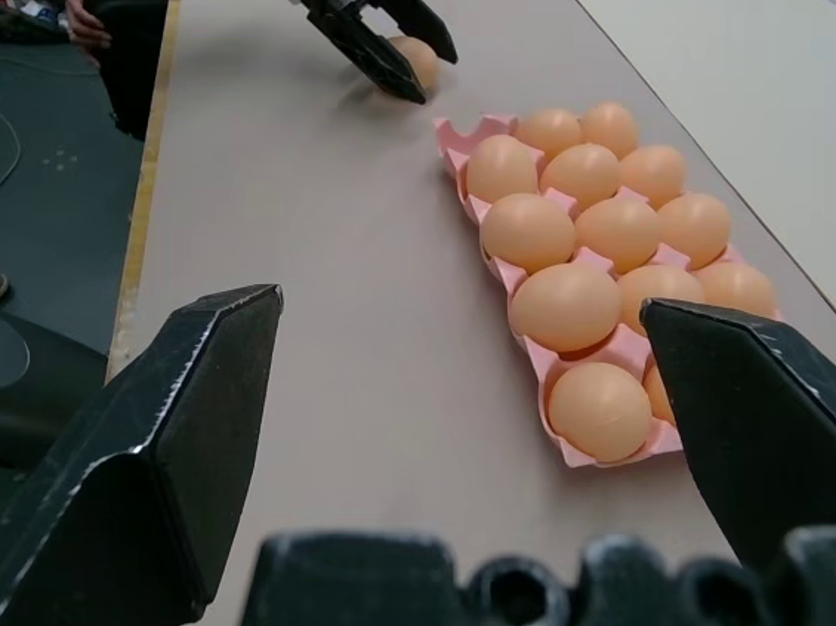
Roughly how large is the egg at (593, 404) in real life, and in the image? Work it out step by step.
Actual size ≈ 4.0 cm
Opposite edges: (558, 381), (646, 439)
Size in pixels = √((646 - 558)² + (439 - 381)²) = 105 px
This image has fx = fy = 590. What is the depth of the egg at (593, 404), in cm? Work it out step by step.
Distance from the camera = focal length · actual size / size in pixels = 590 · 4.0 / 105 = 22.5 cm
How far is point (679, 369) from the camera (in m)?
0.090
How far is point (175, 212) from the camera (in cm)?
31.7
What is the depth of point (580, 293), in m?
0.257
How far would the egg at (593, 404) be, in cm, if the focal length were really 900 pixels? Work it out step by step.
Distance from the camera = focal length · actual size / size in pixels = 900 · 4.0 / 105 = 34.3 cm
